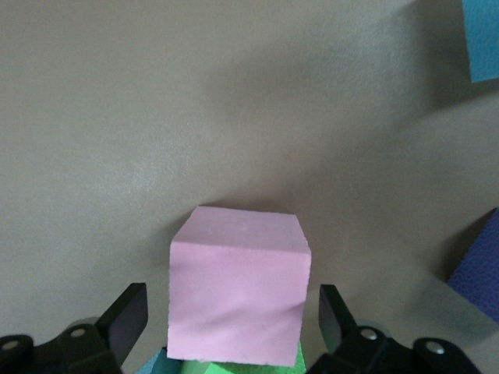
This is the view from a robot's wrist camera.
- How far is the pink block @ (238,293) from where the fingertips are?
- Close to 3.4 centimeters.
